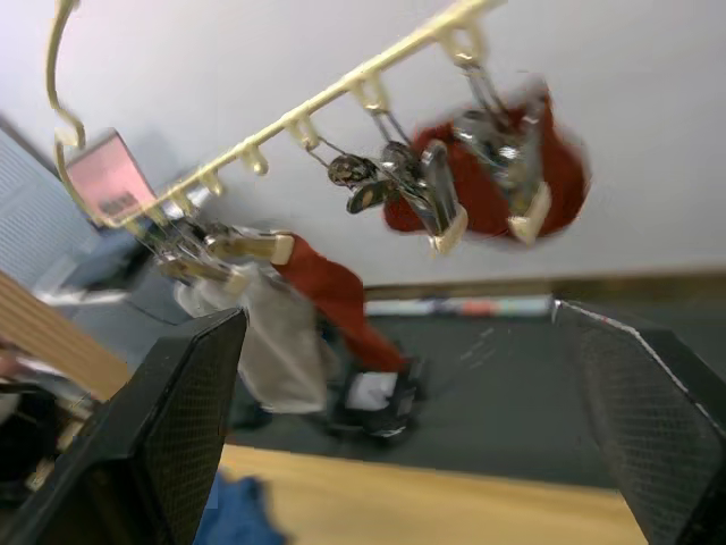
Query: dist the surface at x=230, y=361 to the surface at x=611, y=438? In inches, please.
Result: 3.0 inches
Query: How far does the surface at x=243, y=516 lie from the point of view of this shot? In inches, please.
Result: 14.1 inches
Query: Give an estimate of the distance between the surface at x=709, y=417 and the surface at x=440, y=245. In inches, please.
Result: 5.1 inches
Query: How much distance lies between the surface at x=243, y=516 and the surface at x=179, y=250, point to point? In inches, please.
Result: 9.6 inches
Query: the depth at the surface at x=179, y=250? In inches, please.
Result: 9.4 inches
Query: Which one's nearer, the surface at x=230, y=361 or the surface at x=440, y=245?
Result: the surface at x=230, y=361
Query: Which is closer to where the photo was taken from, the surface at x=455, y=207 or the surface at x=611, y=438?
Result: the surface at x=611, y=438
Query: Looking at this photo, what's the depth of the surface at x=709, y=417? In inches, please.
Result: 2.4 inches
